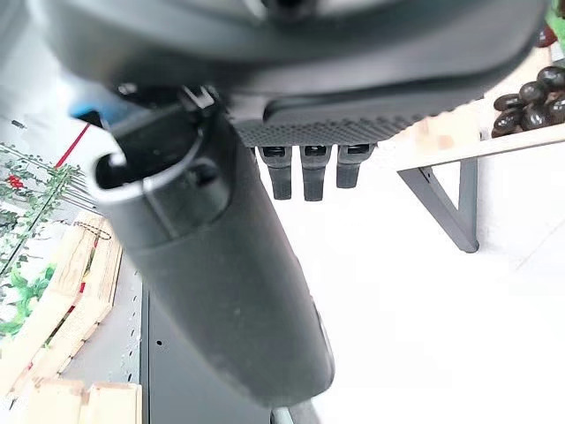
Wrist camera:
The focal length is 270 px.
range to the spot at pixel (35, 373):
63.1 centimetres
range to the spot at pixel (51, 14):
3.9 centimetres
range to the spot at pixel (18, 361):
60.1 centimetres
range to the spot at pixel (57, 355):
62.7 centimetres
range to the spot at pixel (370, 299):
62.8 centimetres
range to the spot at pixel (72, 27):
4.0 centimetres
